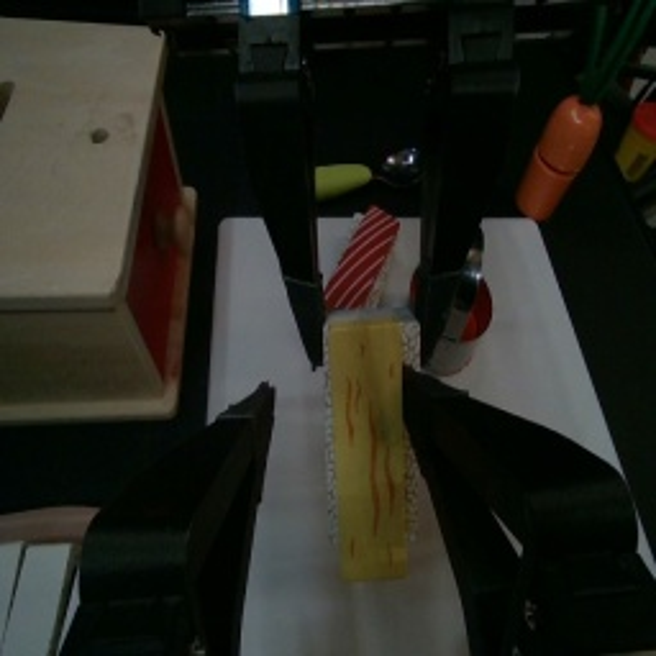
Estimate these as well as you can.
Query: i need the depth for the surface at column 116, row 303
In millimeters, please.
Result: 186 mm
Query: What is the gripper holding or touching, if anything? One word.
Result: Sushi
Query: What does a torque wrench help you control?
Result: How tightly a bolt is turned
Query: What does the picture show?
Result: Black gripper jaws are over a white board with toy food on it, with a wooden box, a toy carrot and a green-handled spoon nearby.
